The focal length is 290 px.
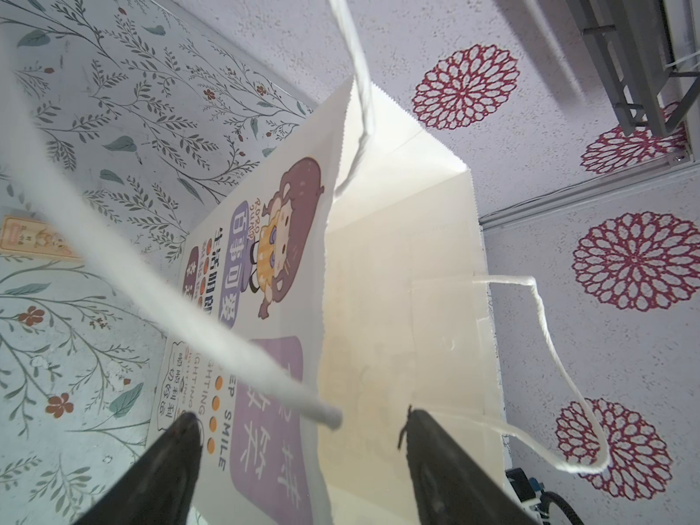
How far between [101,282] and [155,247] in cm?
6.0

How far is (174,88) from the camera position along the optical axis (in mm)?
350

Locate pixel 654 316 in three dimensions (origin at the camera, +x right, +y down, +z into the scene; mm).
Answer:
(621, 105, 712)

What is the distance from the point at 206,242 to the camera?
0.748ft

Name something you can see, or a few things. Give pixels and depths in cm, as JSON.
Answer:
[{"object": "tan tag", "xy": [29, 240], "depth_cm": 22.1}]

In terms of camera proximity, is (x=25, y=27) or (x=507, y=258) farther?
(x=507, y=258)

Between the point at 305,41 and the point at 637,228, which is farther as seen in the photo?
the point at 637,228

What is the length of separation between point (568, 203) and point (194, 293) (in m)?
0.919

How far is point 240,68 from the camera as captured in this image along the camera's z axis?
432 millimetres

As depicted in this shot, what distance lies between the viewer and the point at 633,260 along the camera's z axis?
75.1 cm

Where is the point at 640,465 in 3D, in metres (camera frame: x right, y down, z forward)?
(0.567, 0.376, 0.681)

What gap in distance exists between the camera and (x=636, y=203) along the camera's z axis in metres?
0.767

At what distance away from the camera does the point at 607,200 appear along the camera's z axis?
0.806 meters

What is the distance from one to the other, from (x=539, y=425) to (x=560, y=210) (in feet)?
1.686

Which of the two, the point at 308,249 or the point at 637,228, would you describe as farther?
the point at 637,228

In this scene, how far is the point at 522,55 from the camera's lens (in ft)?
1.677

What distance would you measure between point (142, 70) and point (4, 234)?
233 millimetres

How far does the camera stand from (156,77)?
1.105 feet
